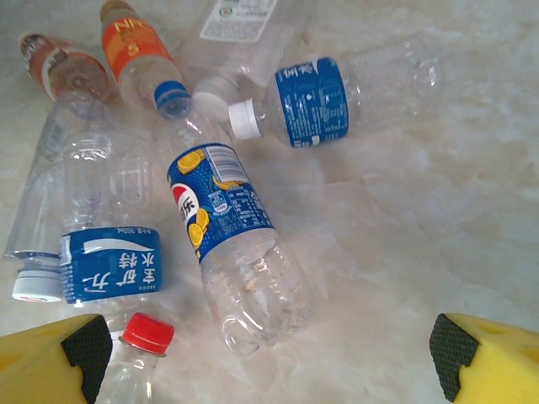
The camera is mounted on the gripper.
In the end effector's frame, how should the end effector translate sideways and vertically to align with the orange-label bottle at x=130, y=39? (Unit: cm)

Left 12.7 cm; up 7.8 cm

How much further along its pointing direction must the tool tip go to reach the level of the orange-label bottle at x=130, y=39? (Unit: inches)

10.5 in

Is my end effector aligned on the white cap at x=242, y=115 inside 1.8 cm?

No

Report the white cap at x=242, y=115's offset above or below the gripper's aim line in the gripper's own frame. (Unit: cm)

Up 2.3 cm

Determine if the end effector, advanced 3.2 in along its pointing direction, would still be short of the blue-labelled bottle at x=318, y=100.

Yes

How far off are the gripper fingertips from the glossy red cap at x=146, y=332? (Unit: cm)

14.3 cm

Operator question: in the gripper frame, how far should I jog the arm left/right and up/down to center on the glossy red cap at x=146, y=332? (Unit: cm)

Left 7.7 cm; down 8.9 cm

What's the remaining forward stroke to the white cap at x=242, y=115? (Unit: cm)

19.6 cm

